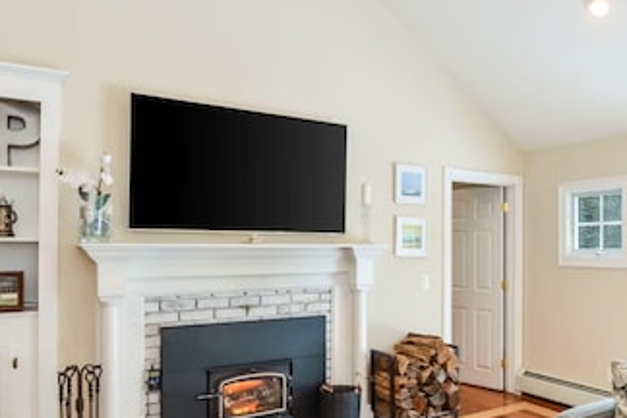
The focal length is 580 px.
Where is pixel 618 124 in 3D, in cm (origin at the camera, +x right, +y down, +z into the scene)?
(250, -70, 438)

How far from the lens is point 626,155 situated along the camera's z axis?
4418 millimetres

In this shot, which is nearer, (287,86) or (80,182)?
(80,182)

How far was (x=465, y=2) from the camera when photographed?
4.20m

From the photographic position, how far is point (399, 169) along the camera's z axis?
474cm

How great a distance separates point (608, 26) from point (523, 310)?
2.81 metres

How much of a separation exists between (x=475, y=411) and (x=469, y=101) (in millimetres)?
2752

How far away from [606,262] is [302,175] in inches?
104

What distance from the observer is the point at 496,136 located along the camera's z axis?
5.28 meters

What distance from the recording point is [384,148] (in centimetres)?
471

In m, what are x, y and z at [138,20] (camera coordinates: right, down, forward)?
(-1.05, -1.18, 3.96)

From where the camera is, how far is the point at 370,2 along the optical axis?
4690mm

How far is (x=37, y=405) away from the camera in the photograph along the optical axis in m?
3.56

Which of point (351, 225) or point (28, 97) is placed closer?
point (28, 97)

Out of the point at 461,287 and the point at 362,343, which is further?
the point at 461,287

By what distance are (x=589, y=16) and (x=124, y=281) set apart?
11.1 feet

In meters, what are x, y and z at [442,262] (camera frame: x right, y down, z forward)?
(1.14, 0.46, 4.91)

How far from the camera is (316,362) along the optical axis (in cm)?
431

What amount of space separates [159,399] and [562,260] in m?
3.47

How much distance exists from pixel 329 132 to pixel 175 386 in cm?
204

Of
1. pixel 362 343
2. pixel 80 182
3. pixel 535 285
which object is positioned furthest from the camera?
pixel 535 285

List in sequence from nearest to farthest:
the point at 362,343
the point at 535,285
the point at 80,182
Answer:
the point at 80,182 → the point at 362,343 → the point at 535,285

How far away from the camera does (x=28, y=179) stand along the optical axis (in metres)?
3.78
